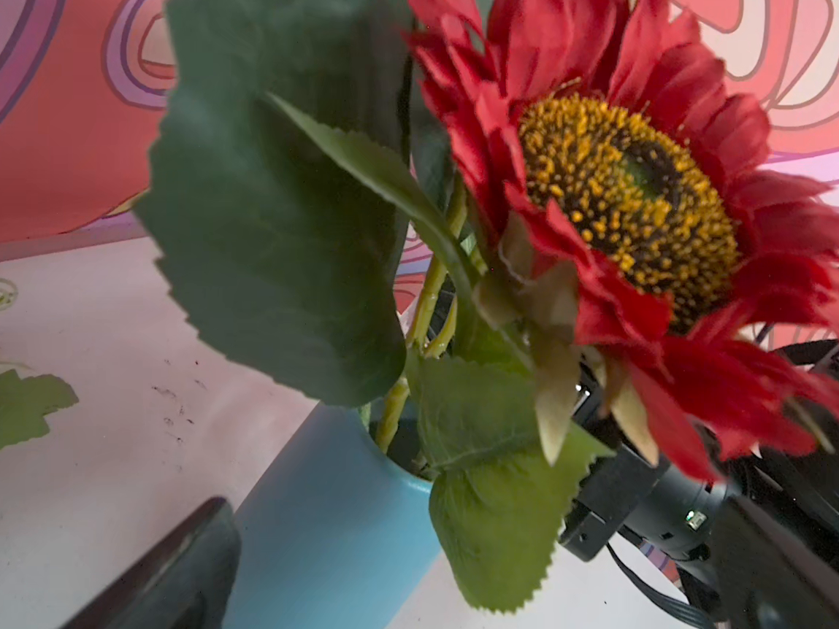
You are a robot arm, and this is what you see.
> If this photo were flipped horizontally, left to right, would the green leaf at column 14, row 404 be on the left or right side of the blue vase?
right
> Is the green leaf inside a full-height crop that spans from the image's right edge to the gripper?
no
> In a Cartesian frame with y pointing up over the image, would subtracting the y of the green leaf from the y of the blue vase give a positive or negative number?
negative
